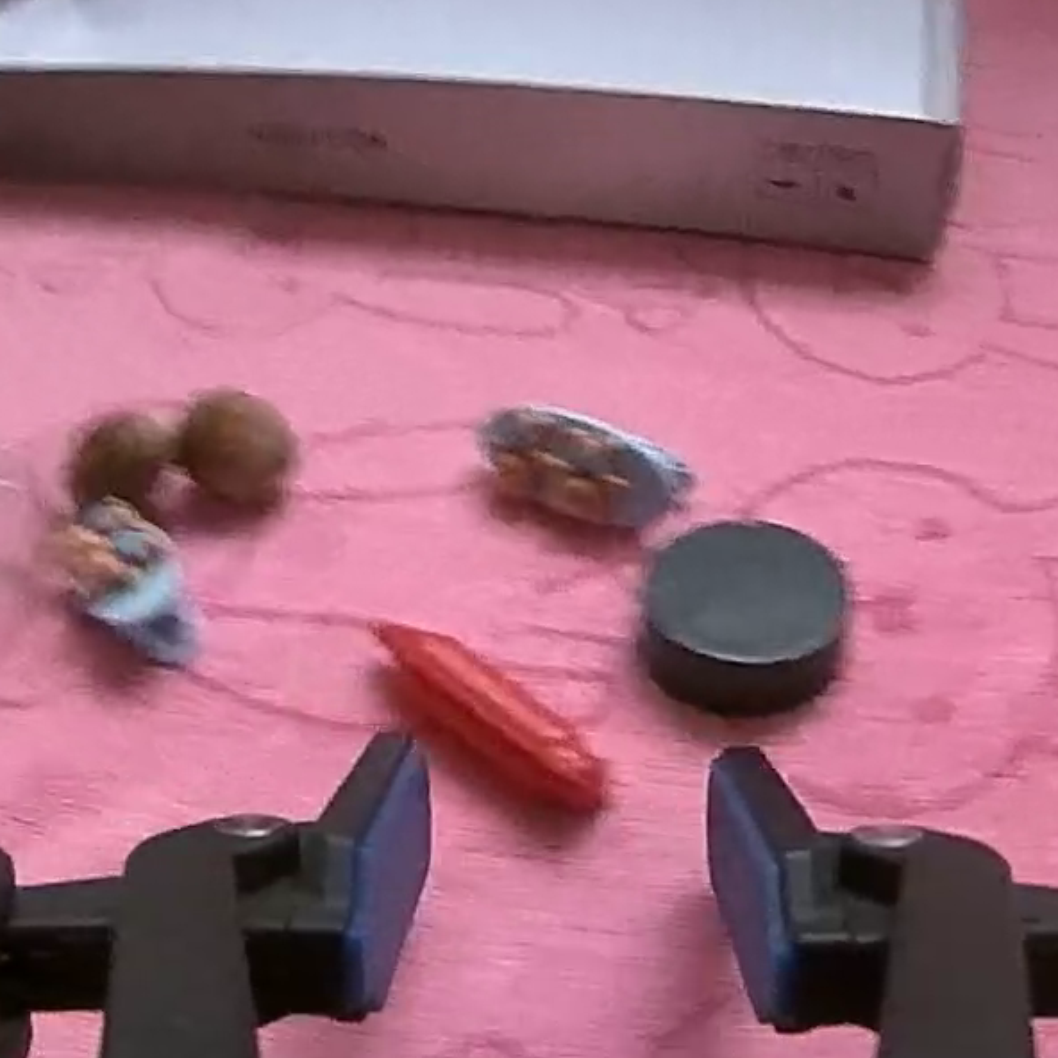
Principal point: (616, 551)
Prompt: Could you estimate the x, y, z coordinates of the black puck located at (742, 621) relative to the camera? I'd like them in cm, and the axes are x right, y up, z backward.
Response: (2.5, -2.5, -19.9)

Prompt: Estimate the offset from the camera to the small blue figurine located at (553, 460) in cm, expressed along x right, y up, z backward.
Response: (-0.4, -0.1, -23.1)

